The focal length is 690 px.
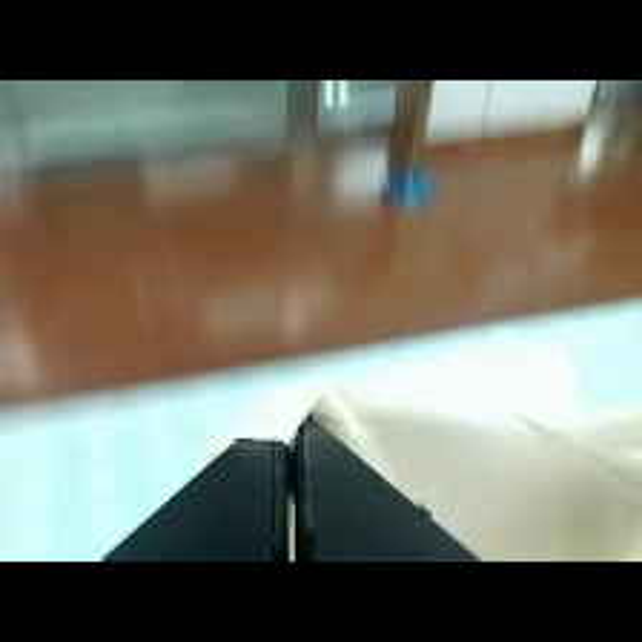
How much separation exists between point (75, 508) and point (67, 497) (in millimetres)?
21

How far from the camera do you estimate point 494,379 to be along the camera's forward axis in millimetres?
960

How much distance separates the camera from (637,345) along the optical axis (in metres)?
1.02

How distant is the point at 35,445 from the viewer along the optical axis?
84.4 centimetres

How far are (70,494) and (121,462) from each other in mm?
69

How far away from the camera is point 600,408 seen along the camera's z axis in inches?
36.59

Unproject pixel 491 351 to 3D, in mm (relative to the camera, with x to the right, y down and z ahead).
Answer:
(280, 28, 1004)

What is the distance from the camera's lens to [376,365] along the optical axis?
974 millimetres

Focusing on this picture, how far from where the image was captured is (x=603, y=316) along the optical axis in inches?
42.09

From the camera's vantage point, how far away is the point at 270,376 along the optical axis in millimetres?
949

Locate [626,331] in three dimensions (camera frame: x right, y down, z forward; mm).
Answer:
(496, -2, 1046)

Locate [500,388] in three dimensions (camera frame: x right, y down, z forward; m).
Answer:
(0.276, 0.077, 0.948)

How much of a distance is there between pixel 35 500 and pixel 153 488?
132 mm

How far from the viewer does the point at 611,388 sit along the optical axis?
3.137ft

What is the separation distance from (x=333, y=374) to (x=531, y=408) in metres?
0.27

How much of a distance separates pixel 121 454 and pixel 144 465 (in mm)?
34

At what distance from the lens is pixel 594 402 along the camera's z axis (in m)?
0.94

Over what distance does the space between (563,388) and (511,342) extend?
0.343ft
